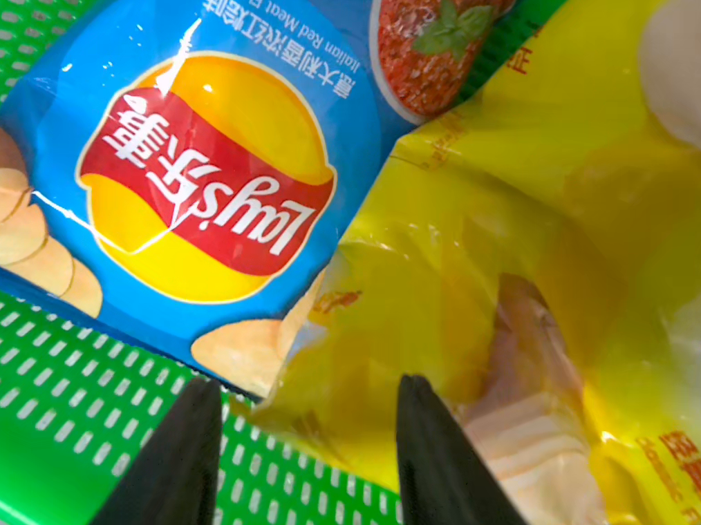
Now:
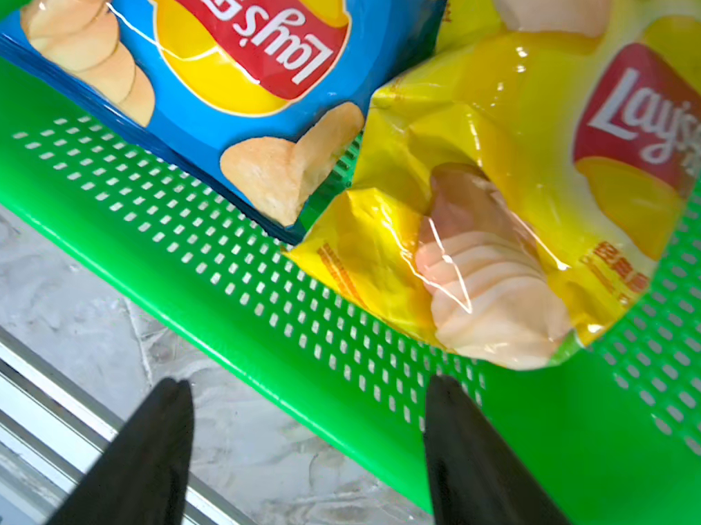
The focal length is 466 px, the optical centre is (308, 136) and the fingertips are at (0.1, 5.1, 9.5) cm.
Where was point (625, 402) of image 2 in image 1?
out of view
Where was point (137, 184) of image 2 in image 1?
[94, 381]
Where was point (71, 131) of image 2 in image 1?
[8, 321]
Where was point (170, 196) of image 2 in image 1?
[134, 388]
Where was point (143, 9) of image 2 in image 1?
[74, 194]
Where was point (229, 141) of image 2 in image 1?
[199, 331]
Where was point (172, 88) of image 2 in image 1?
[121, 281]
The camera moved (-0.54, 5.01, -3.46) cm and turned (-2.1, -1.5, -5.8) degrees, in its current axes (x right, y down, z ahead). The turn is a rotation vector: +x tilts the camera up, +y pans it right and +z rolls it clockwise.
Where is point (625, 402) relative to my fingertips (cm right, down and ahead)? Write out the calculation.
In image 1: out of view, so can't triangulate
Estimated depth ≈ 20.8 cm
Right of the camera ≈ 14.2 cm
Down from the camera ≈ 11.1 cm
From the fingertips = (right, down, depth) − fingertips = (14.2, 11.1, 20.8) − (0.1, 5.1, 9.5) = (14.1, 6.0, 11.3) cm
Is that point where the fingertips would close? no
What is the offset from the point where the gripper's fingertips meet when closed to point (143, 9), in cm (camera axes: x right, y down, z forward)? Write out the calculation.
In image 1: (74, 194)
Lens distortion: small, but non-square pixels can throw off triangulation
Estimated depth ≈ 18.0 cm
Right of the camera ≈ -6.4 cm
Down from the camera ≈ -4.6 cm
From the fingertips = (right, down, depth) − fingertips = (-6.4, -4.6, 18.0) − (0.1, 5.1, 9.5) = (-6.5, -9.7, 8.5) cm
Is that point where the fingertips would close? no
